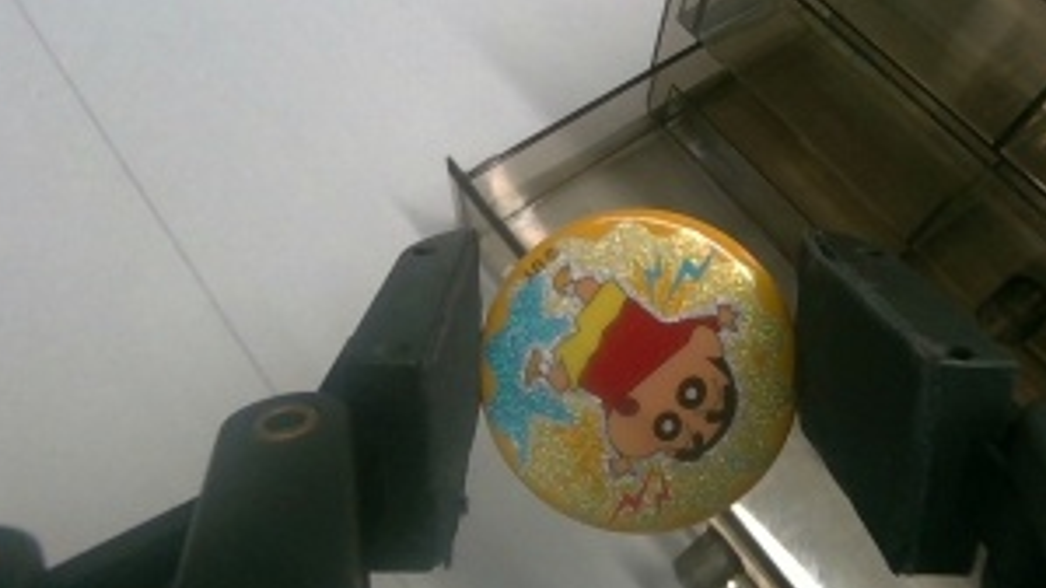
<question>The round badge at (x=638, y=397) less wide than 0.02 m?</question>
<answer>no</answer>
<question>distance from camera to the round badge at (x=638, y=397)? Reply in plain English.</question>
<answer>The camera sees the round badge at (x=638, y=397) at a depth of 0.085 m.</answer>
